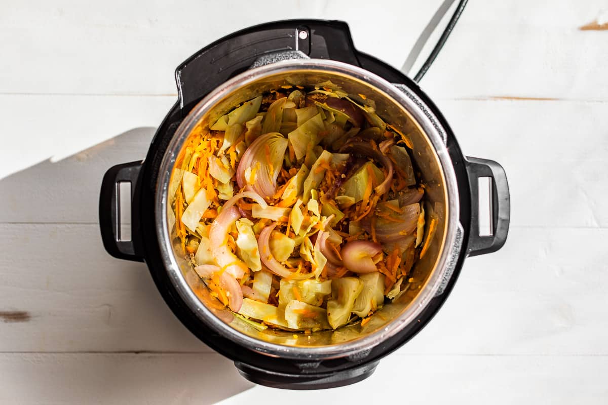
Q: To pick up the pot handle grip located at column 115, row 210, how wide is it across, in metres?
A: around 0.028 m
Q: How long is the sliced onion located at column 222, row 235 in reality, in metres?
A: around 0.067 m
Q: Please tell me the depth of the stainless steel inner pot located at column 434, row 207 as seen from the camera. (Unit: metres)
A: around 0.558 m
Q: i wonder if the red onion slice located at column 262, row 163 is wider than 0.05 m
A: no
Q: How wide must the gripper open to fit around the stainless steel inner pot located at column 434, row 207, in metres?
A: around 0.238 m
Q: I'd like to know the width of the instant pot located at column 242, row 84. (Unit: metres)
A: around 0.283 m
